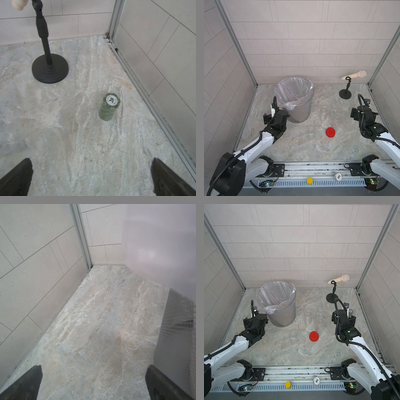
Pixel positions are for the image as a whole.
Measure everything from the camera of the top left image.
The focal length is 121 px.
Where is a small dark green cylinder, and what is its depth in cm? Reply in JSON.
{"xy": [108, 106], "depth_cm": 27.0}
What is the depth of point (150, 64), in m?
0.39
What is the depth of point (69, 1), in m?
0.41
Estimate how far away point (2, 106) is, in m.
0.32
